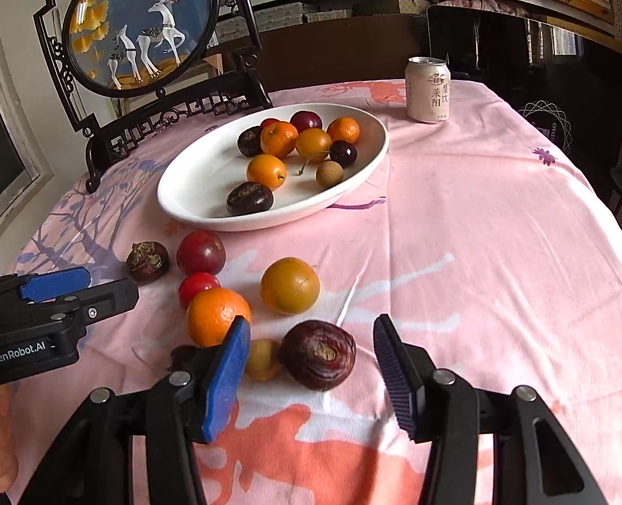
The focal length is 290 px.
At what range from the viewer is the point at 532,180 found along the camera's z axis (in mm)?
229

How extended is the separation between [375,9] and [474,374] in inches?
51.56

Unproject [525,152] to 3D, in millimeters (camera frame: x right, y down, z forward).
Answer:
(242, -112, 250)

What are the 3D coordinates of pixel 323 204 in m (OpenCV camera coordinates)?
(0.010, -0.037, 0.222)

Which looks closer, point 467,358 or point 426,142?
point 467,358

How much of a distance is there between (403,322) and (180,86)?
1.365m

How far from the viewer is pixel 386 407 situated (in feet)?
0.443

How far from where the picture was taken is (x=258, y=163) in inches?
10.28

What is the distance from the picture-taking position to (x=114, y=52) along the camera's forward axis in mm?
339

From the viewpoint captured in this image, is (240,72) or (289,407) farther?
(240,72)

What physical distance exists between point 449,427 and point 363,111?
13.49 inches

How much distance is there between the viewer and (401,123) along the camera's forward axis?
0.363 metres

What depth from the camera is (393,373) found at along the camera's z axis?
89 mm

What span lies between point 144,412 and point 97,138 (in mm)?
590

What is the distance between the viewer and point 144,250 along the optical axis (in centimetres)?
22.3

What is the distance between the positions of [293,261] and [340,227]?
7.0 centimetres

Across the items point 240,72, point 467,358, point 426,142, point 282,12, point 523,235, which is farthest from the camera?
point 282,12

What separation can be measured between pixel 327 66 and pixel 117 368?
1.157 meters

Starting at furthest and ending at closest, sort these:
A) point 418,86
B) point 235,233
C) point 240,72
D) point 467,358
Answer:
point 240,72, point 418,86, point 235,233, point 467,358

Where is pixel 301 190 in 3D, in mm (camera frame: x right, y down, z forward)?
(-9, -59, 274)

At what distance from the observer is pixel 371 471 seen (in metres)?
0.111

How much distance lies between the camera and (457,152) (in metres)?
0.269

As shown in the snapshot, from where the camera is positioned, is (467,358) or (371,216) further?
(371,216)
